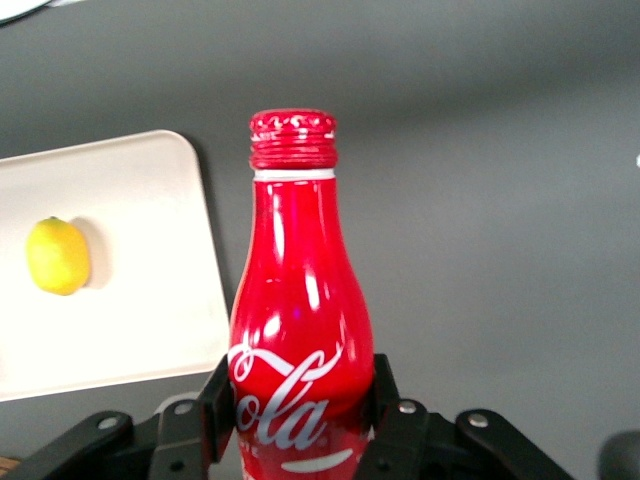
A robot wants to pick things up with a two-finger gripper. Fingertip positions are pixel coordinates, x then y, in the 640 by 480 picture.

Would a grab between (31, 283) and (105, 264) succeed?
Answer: Yes

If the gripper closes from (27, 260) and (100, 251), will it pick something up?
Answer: Yes

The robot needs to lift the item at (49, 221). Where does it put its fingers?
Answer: [[24, 258], [99, 238]]

